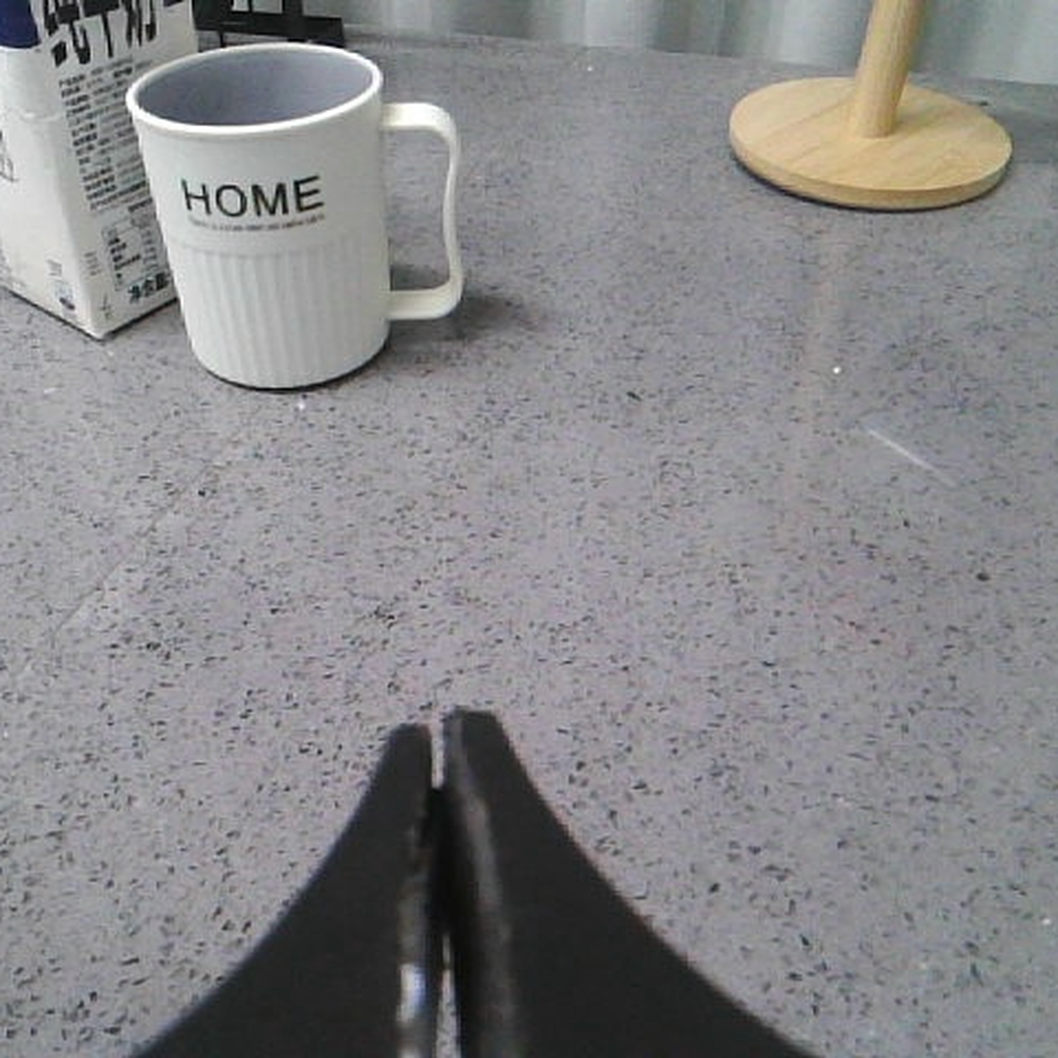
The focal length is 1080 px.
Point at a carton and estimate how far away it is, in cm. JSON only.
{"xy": [31, 76], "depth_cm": 35.0}
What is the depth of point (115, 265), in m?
0.405
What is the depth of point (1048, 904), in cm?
22.3
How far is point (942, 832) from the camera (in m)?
0.237
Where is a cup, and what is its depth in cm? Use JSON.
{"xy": [258, 133], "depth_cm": 31.5}
